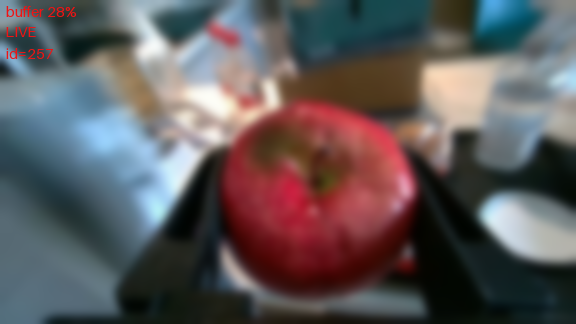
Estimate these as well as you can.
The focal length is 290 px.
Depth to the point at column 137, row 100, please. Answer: about 82.8 centimeters
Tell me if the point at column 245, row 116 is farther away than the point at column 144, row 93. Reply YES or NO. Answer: NO
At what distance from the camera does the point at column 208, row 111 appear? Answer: about 72.8 centimeters
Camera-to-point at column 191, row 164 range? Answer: about 63.3 centimeters
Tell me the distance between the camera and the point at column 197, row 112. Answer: about 74.0 centimeters
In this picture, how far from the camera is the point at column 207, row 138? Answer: about 68.0 centimeters
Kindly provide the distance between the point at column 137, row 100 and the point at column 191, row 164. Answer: about 34.2 centimeters
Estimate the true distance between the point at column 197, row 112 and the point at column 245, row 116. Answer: about 13.8 centimeters
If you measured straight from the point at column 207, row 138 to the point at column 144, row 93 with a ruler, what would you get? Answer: about 29.9 centimeters
